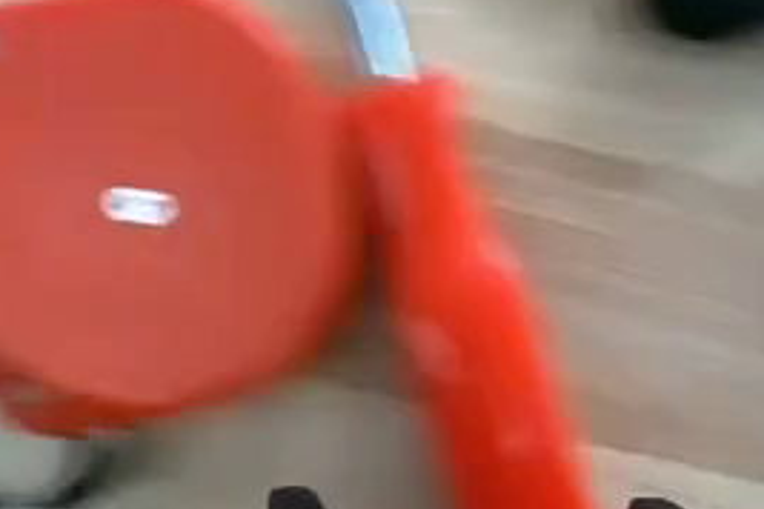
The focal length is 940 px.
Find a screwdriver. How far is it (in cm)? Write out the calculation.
Pixel: (462, 310)
Edges: (391, 297), (511, 258)
Apparent size = √((511 - 391)² + (297 - 258)²) = 126 px
Real size ≈ 1.7 cm
Distance from the camera = focal length × real size / apparent size = 940 × 1.7 / 126 = 12.7 cm
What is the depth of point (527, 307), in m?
0.130
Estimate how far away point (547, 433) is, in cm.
13.0
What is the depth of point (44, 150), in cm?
12.4
